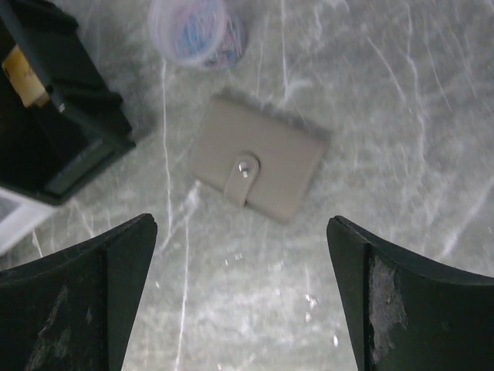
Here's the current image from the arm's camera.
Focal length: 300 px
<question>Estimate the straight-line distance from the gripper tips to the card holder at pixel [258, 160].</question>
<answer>about 11 cm</answer>
